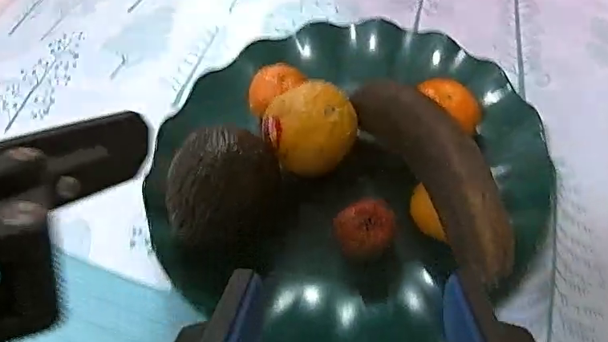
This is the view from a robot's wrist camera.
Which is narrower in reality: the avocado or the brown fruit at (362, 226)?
The brown fruit
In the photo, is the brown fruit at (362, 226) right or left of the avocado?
Right
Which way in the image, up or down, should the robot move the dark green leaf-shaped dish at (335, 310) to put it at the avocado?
Up
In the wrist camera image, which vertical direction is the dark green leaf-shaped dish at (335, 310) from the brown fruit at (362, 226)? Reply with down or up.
Down
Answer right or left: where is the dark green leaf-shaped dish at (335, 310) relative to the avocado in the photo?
Right
